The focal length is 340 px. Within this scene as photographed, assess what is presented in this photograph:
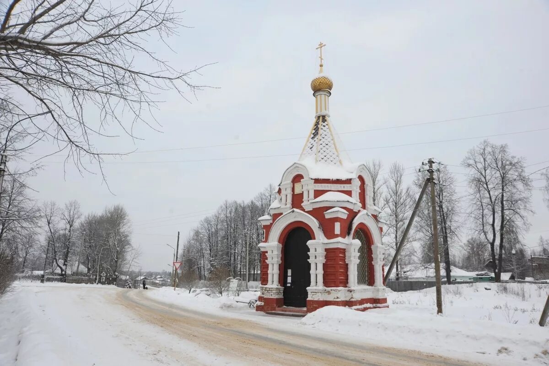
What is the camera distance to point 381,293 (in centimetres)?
1531

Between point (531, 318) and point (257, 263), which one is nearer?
point (531, 318)

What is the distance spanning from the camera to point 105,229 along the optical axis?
159 feet

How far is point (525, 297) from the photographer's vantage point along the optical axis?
65.6 ft

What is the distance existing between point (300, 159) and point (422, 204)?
1885 centimetres

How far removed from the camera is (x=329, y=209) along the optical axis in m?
14.0

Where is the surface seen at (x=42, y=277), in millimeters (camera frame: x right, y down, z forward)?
(-29187, 11905, 43125)

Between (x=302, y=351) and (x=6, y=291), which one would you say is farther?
(x=6, y=291)

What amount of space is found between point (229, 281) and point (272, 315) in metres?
10.1

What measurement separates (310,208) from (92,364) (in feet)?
33.4

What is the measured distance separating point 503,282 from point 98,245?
48017 mm

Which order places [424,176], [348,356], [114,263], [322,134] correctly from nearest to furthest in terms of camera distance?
[348,356]
[322,134]
[424,176]
[114,263]

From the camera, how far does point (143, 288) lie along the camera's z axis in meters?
35.3

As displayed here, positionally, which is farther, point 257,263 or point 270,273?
point 257,263

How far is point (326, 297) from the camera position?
1299 cm

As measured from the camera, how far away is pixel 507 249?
101ft

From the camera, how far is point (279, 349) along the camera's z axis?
23.2 feet

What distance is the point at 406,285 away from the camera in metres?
32.4

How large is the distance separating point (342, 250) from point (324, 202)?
2.03 m

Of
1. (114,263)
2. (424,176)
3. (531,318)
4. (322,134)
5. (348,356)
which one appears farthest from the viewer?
(114,263)

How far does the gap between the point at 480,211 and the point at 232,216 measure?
33131 millimetres

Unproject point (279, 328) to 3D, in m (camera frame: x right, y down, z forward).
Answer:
(0.15, 4.21, 9.97)

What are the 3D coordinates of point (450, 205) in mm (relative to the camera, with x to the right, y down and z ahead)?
(15559, 1983, 30344)
